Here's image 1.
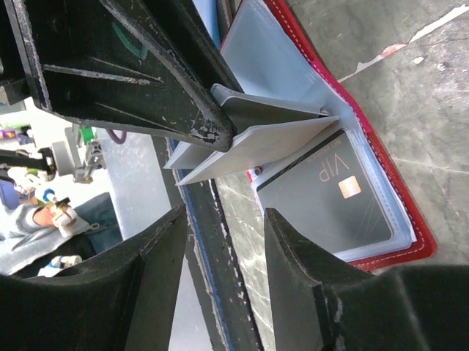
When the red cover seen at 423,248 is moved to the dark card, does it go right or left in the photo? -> Left.
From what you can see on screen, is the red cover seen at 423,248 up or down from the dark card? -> Down.
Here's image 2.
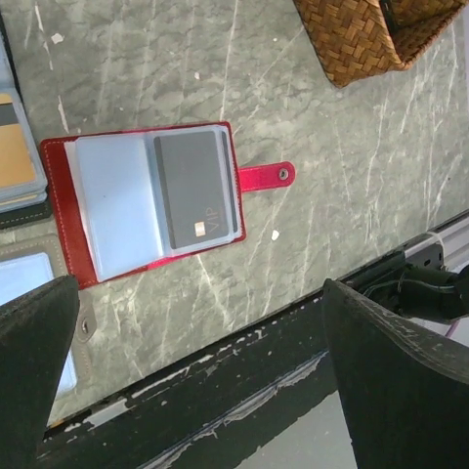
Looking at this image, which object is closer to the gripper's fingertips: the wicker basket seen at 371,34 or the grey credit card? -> The grey credit card.
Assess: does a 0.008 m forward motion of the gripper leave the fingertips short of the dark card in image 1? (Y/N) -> Y.
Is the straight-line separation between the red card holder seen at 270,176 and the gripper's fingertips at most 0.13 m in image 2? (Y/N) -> N.
